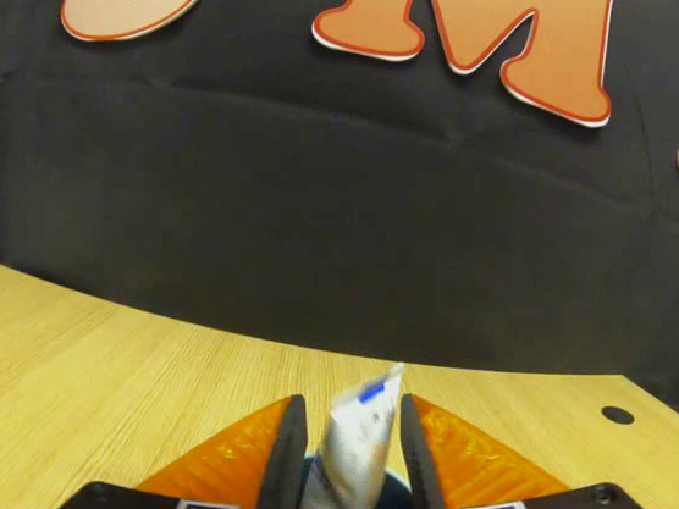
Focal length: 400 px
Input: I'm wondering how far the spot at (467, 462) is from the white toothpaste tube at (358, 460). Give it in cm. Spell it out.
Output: Three centimetres
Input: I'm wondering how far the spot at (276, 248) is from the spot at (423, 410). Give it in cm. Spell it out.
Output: Thirty-five centimetres
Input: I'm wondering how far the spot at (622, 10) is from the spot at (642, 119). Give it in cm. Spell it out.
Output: Nineteen centimetres
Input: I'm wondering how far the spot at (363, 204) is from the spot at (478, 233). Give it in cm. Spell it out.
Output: Fourteen centimetres
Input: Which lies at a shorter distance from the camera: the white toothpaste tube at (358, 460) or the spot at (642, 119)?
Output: The white toothpaste tube at (358, 460)
